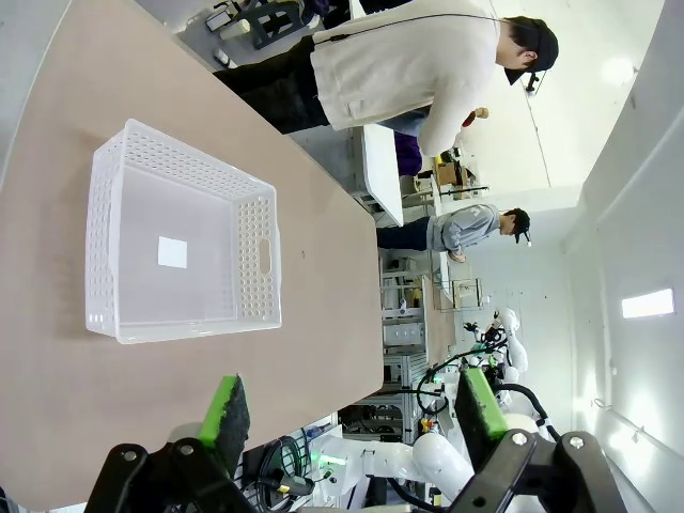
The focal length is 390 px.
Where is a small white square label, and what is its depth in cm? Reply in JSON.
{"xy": [172, 255], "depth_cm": 46.5}
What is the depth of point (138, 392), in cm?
38.2
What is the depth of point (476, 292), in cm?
421.2
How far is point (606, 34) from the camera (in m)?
2.578
